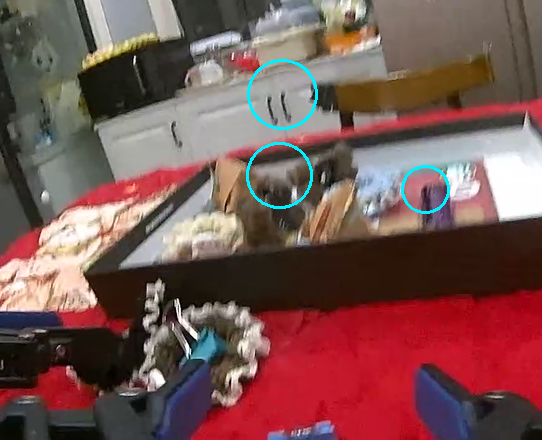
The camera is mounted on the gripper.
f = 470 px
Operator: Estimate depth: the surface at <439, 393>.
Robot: 103 millimetres
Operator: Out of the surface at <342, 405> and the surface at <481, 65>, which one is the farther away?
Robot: the surface at <481, 65>
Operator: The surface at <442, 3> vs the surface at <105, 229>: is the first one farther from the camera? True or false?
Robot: true
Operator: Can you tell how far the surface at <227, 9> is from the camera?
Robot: 2256 millimetres
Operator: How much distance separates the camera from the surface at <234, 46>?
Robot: 2152 millimetres
